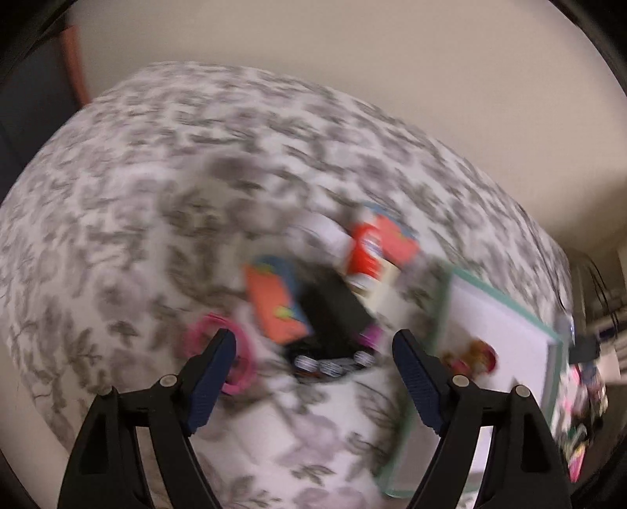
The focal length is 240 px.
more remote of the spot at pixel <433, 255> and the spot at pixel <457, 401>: the spot at pixel <433, 255>
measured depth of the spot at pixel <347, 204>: 10 inches
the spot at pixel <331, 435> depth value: 7 inches
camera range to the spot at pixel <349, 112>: 14 inches
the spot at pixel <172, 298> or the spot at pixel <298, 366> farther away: the spot at pixel <172, 298>
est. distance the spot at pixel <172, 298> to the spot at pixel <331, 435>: 7 inches
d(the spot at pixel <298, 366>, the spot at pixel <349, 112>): 15 inches
